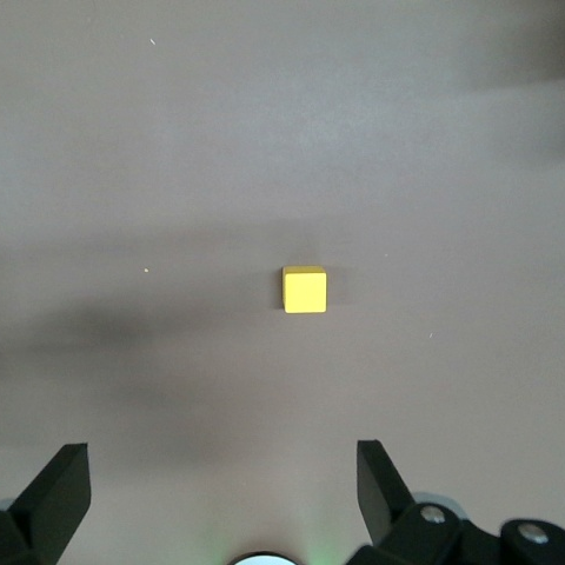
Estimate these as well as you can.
1. Can the hand, opened 0.07 m, get around the yellow block? Answer yes or no.
Yes
